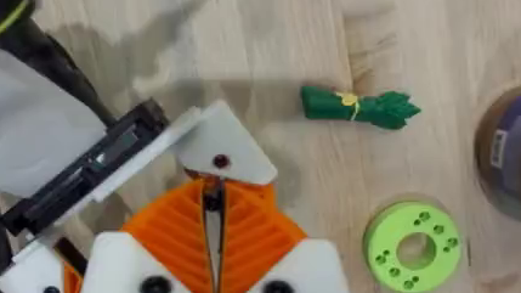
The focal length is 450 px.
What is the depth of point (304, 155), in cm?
42.7
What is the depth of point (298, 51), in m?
0.410
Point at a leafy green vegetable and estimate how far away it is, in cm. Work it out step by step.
Pixel: (358, 106)
Opposite edges: (303, 104), (419, 112)
Size in the image = √((419 − 303)² + (112 − 104)²) = 116 px
Real size ≈ 10.0 cm
Distance from the camera = focal length × real size ÷ size in the image = 450 × 10.0 ÷ 116 = 38.8 cm
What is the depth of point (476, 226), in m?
0.437
